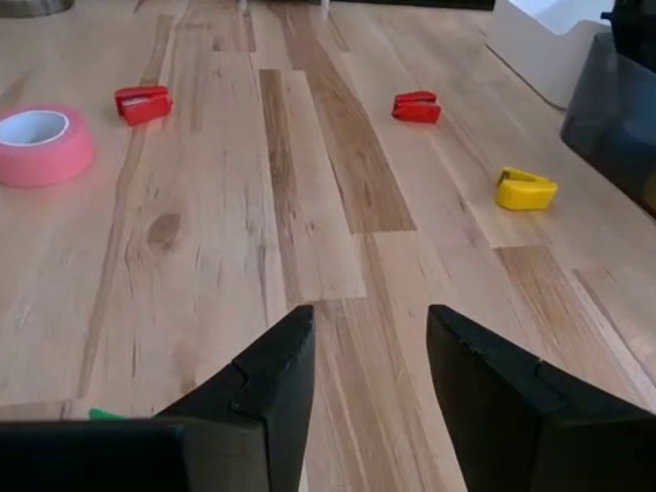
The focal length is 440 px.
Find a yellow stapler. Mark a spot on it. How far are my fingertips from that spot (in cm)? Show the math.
Where the fingertips would meet: pixel (380, 321), depth ≈ 10.9 cm
Yellow stapler: pixel (525, 190), depth ≈ 30.1 cm
Forward = object depth - fingertip depth = 30.1 - 10.9 = 19.2 cm
Right of the fingertips ≈ 11.7 cm
Down from the fingertips ≈ -5.6 cm
Straight-line distance = √(forward² + right² + down²) = √(19.2² + 11.7² + (-5.6)²) = 23.2 cm
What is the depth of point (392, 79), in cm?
43.9
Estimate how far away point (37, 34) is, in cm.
42.7
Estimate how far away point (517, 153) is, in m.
0.364
